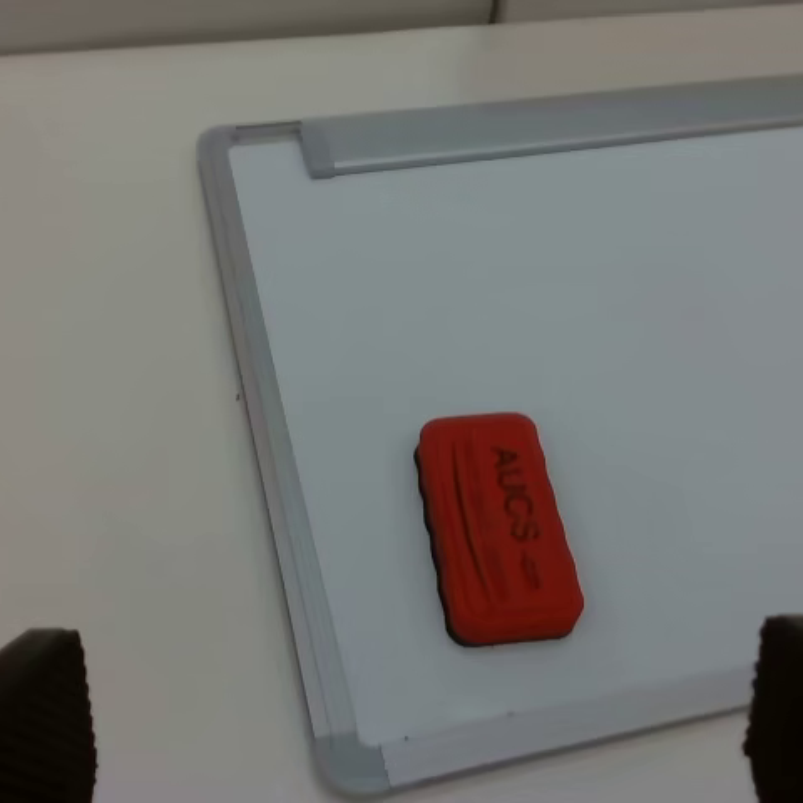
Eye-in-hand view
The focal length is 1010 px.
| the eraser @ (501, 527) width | 0.057 m |
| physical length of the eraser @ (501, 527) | 0.108 m |
